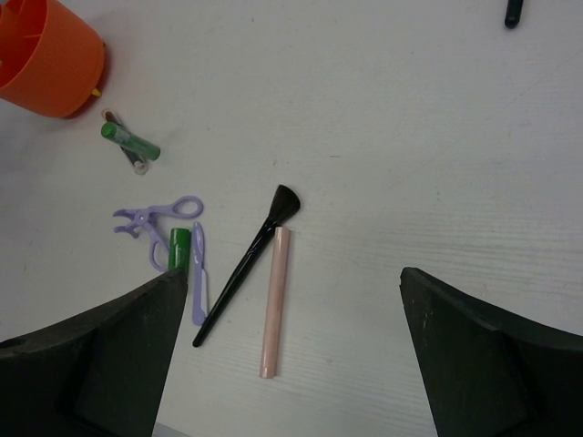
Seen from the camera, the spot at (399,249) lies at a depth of 283 mm.
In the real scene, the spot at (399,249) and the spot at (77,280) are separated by 387 mm, point to point.
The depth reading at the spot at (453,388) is 100 mm.
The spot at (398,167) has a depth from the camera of 298 mm.
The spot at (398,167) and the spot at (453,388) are 222 mm apart.
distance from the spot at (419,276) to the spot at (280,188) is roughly 216 mm
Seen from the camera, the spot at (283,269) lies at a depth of 316 mm.
